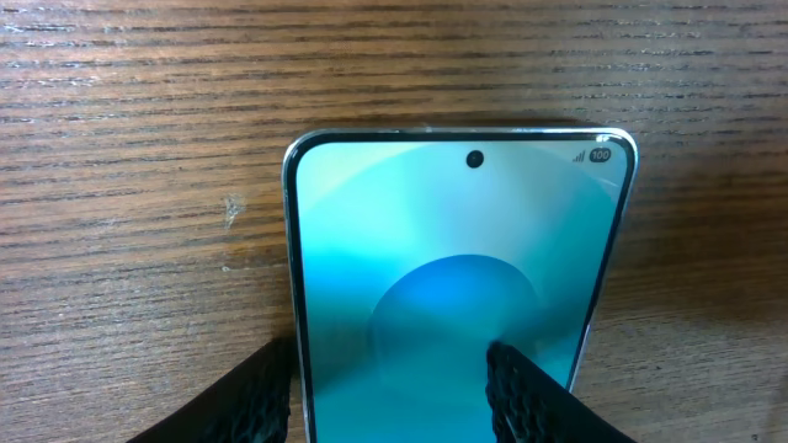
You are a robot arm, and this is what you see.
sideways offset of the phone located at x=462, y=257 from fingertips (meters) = right: 0.015
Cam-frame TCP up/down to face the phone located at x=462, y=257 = up
